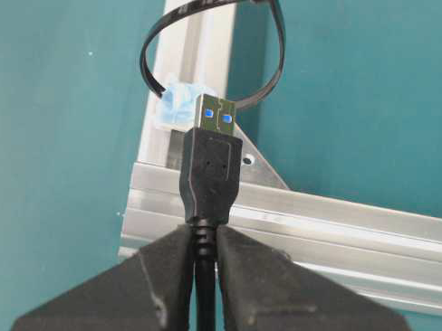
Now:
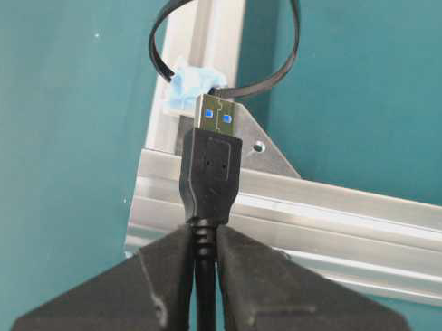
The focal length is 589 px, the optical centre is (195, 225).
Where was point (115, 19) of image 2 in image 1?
[107, 39]
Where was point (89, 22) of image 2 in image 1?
[81, 42]
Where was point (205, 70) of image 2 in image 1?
[195, 85]
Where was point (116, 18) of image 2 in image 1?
[108, 38]
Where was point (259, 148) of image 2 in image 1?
[248, 161]
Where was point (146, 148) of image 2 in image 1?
[138, 162]
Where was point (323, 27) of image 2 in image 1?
[311, 45]
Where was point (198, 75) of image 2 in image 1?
[189, 90]
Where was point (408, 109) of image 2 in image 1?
[395, 124]
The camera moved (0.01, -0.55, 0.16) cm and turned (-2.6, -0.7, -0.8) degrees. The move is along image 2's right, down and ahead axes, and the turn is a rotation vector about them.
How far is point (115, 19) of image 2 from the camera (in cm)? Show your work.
In image 1: (107, 39)
Lens distortion: small
Corrected for the turn = (107, 39) rotated by (2.6, 0.7, 0.8) degrees = (116, 8)
Disparity in y = 8 - 19 = -11 px
Pixels from centre = 8 - 225 = -217 px
Depth = (focal length * move down - pixels from centre * move ahead) / disparity = (589 * (-0.55) - (-217) * 0.16) / (-11) = (-323.95 - (-34.72)) / (-11) = -289.23 / (-11) = 26.3 cm
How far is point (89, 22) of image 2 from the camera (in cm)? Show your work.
In image 1: (81, 42)
Lens distortion: small
Corrected for the turn = (81, 42) rotated by (2.6, 0.7, 0.8) degrees = (90, 11)
Disparity in y = 11 - 22 = -11 px
Pixels from centre = 11 - 225 = -214 px
Depth = (focal length * move down - pixels from centre * move ahead) / disparity = (589 * (-0.55) - (-214) * 0.16) / (-11) = (-323.95 - (-34.24)) / (-11) = -289.71 / (-11) = 26.3 cm
